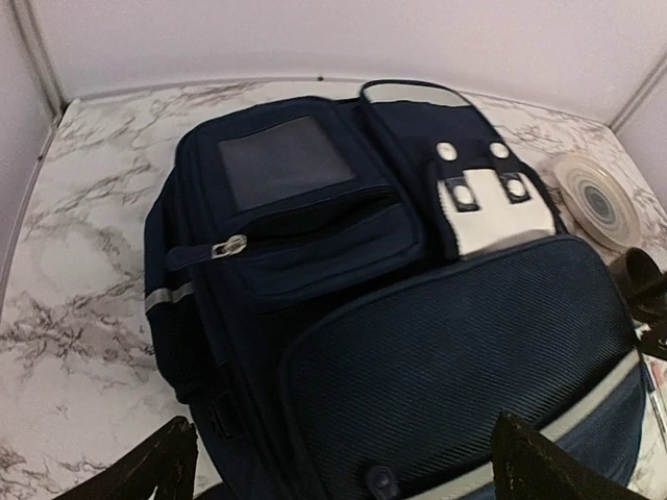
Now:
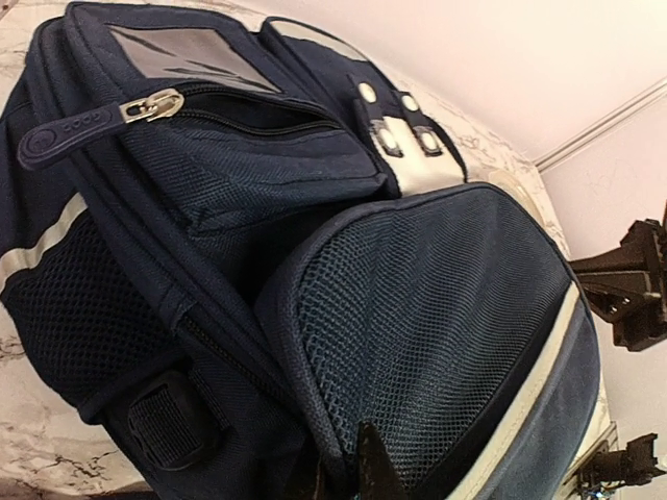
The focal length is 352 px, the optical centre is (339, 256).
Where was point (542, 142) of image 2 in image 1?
[608, 101]
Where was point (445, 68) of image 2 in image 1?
[479, 63]
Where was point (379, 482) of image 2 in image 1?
on the gripper
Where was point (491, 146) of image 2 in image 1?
[554, 128]
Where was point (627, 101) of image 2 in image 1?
out of view
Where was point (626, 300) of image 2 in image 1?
out of view
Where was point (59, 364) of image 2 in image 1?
on the gripper
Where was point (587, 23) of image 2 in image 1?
out of view
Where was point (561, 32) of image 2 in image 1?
out of view
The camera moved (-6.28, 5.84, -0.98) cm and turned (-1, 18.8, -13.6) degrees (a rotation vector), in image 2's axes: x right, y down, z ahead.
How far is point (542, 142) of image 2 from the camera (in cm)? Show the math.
Same point in image 1: (608, 101)
Lens distortion: too large to triangulate
Depth by eye: about 80.3 cm
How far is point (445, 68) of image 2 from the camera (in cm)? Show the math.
Same point in image 1: (479, 63)
Lens distortion: too large to triangulate
Depth by eye: about 59.0 cm
